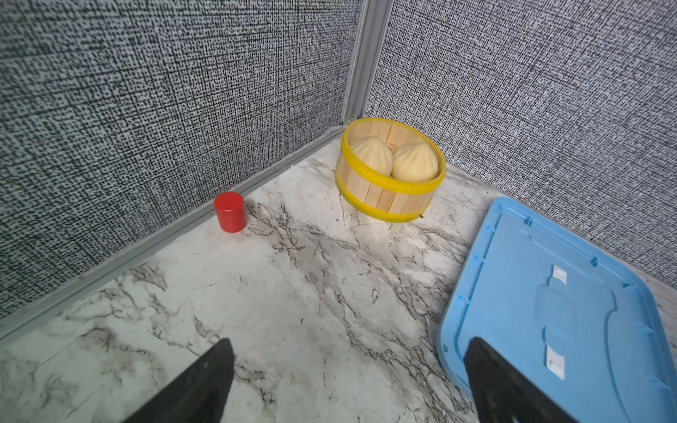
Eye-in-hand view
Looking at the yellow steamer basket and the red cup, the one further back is the yellow steamer basket.
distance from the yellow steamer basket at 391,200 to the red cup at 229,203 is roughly 0.199 metres
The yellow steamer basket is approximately 0.141 metres in width.
